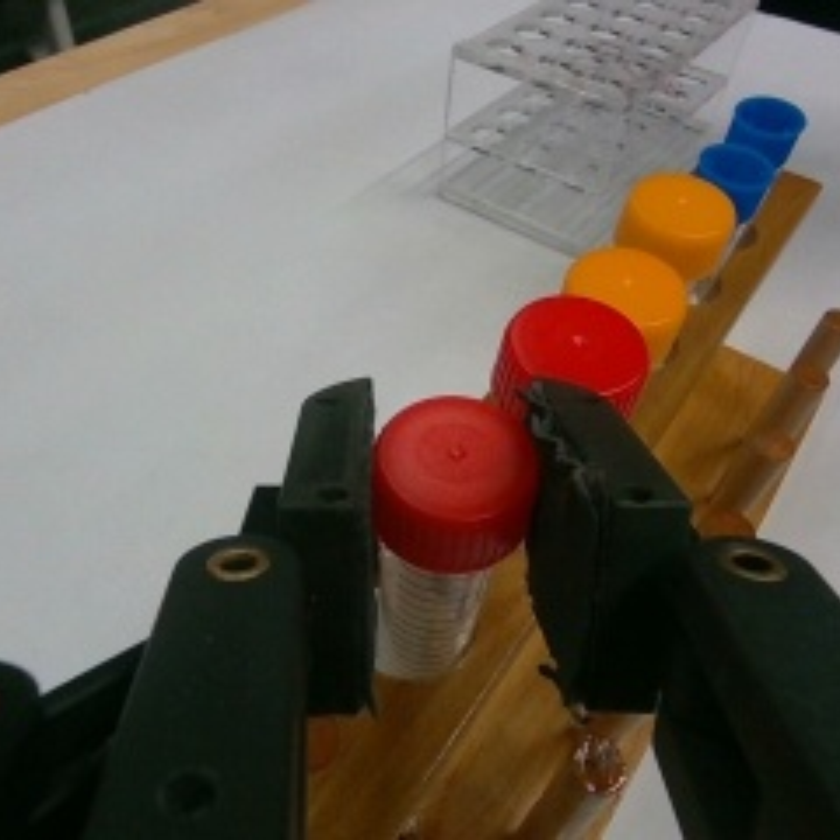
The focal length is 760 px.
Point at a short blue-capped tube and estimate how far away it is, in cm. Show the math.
Location: (768, 127)
Endpoints: (735, 110), (797, 141)
Apparent size = √((797 - 735)² + (141 - 110)²) = 69 px
True size ≈ 1.7 cm
Depth = focal length · true size / apparent size = 760 · 1.7 / 69 = 18.7 cm
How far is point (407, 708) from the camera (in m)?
0.119
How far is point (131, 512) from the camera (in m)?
0.245
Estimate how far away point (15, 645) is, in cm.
21.4
